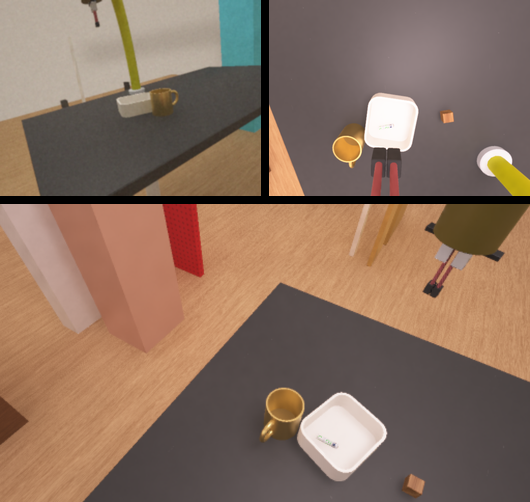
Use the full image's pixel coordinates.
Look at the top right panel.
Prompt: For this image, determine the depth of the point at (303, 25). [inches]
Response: 15.1 inches

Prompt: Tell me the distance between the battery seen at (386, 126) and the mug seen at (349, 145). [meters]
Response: 0.128 meters

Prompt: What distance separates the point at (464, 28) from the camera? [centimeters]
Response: 41.1 centimeters

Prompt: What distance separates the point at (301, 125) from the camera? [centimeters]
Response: 44.5 centimeters

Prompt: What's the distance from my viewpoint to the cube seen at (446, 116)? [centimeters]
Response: 43.4 centimeters

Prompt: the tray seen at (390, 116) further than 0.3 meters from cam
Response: yes

